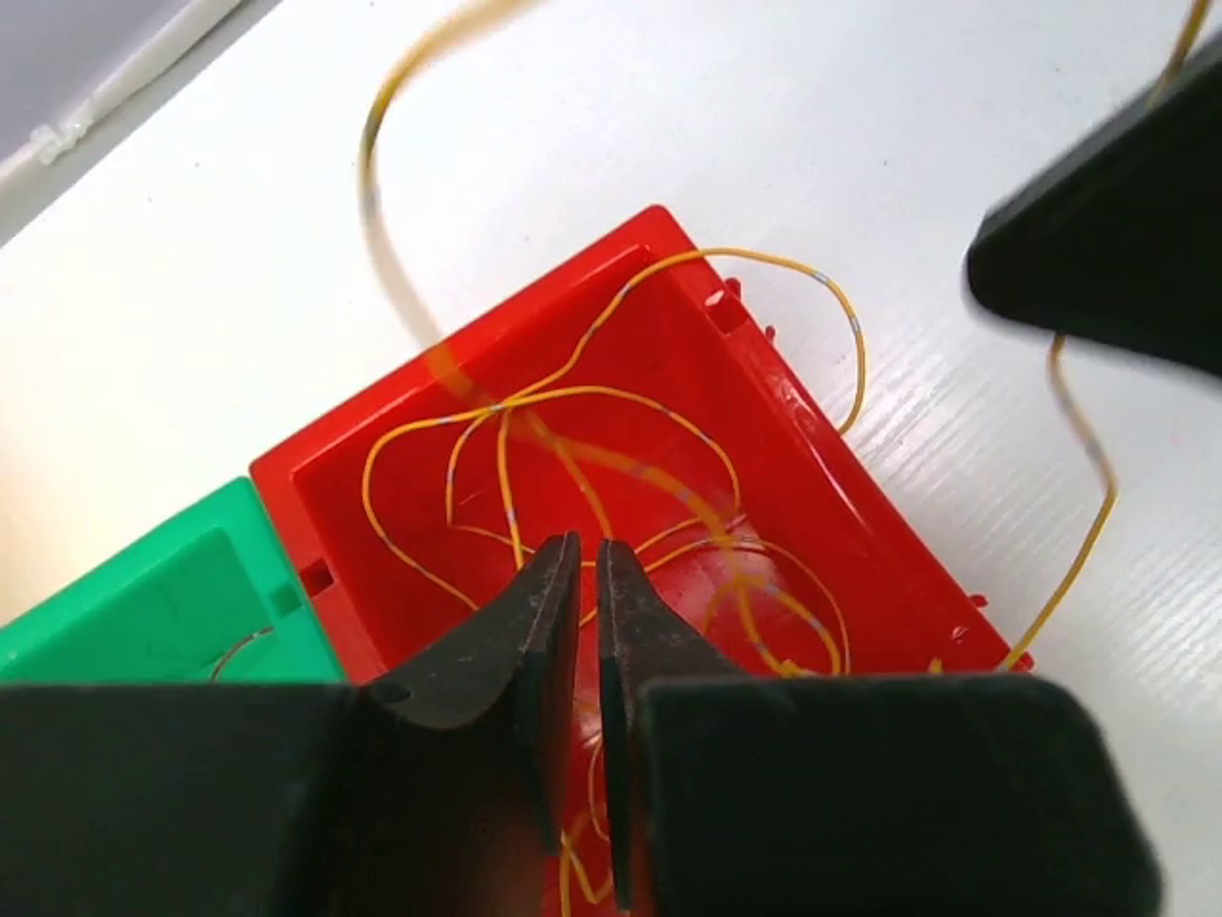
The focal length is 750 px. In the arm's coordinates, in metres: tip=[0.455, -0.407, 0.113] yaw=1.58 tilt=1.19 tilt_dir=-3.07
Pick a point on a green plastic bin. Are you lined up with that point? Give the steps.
Green plastic bin: at (205, 581)
Where the gripper would land if it went straight down: (643, 604)
Gap right in the picture ≈ -0.104 m
Gap up in the picture ≈ 0.000 m
Picture right, in the arm's axes = (cos(yaw), sin(yaw)) = (cos(1.58), sin(1.58)) = (-0.009, 1.000)
Picture up, in the arm's axes = (-sin(yaw), cos(yaw)) = (-1.000, -0.009)
Move = gap right · picture right + gap up · picture up = -0.104 · (-0.009, 1.000) + 0.000 · (-1.000, -0.009) = (0.001, -0.104) m
Target = tip + move = (0.455, -0.407) + (0.001, -0.104) = (0.456, -0.511) m
Length of the move = √(0.001² + (-0.104)²) = 0.104 m
Lined up (within 0.02 m)? 0.104 ≥ 0.02, so no
